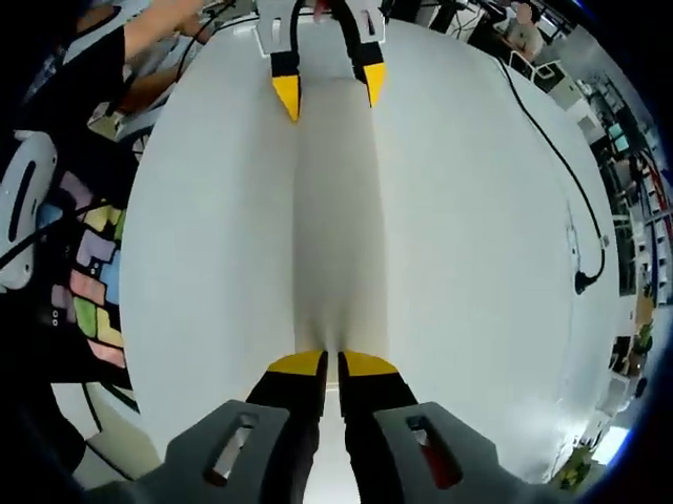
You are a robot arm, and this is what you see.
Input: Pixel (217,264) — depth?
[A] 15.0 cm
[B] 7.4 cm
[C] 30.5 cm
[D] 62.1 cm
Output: A
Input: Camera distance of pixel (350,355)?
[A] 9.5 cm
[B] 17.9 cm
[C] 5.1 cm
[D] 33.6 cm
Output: A
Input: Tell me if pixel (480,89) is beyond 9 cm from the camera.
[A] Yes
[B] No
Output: A
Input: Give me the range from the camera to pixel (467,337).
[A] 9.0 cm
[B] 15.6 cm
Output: B
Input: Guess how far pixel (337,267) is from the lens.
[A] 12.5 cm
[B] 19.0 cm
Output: A
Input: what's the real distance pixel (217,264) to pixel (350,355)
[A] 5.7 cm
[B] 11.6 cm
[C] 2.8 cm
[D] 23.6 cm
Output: B
